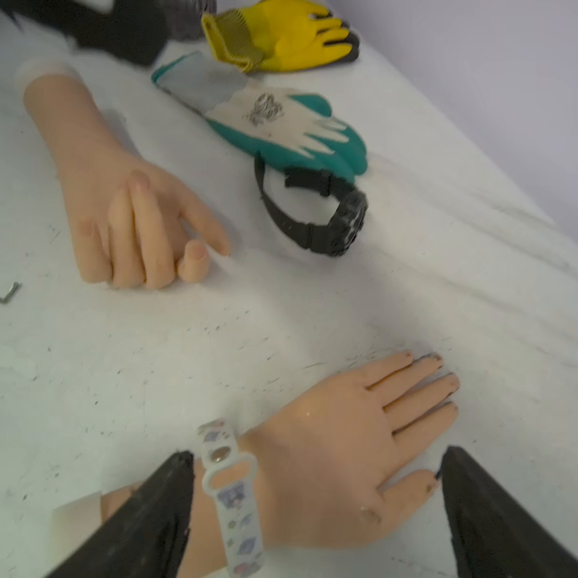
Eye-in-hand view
* **the white patterned watch seen at column 236, row 516 distance (gripper tips):** 60 mm
* **pre-approach fingertip alignment for the strap seen at column 229, row 476:** left: 35 mm, then down: 34 mm
* **axial distance tip to the strap seen at column 229, row 476:** 20 mm
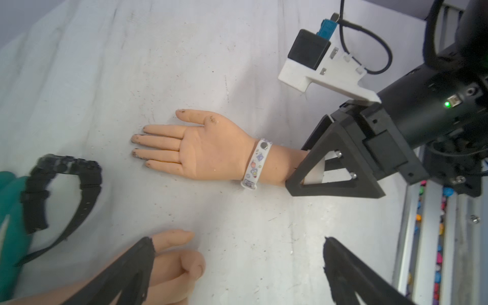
* **the black watch seen at column 62, row 165 distance (gripper tips):** 227 mm
